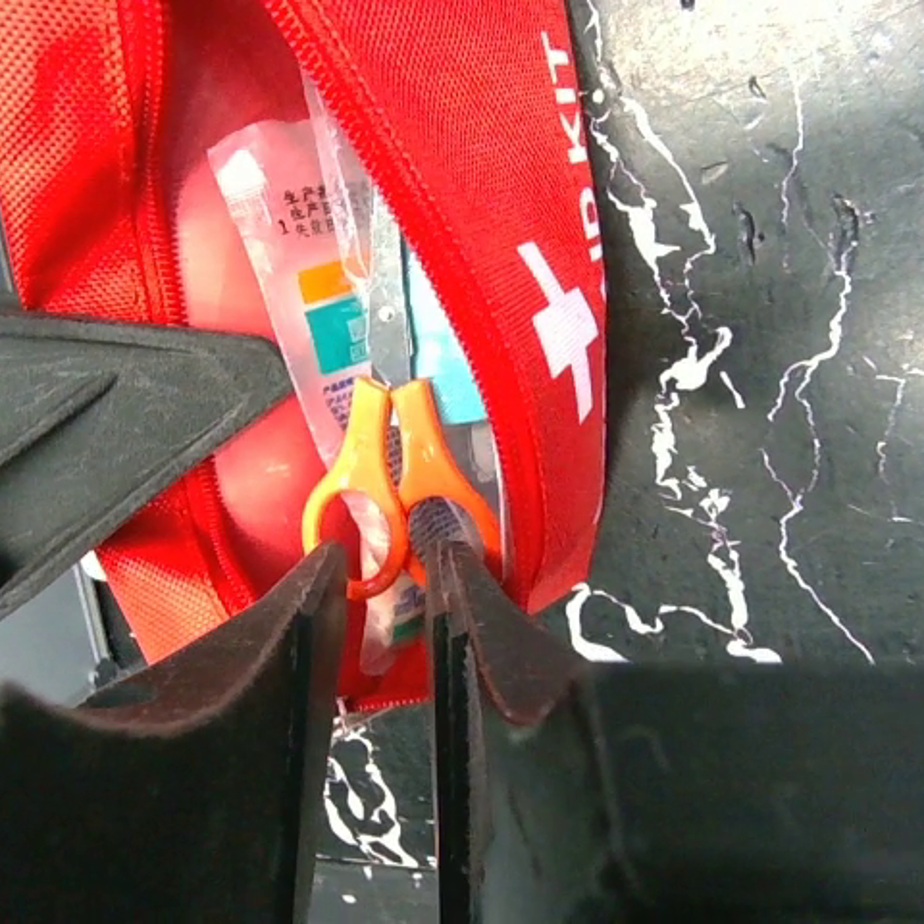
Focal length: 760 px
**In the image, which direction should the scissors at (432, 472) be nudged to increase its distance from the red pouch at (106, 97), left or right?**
right

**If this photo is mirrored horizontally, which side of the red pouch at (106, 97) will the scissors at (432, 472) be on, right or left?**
left

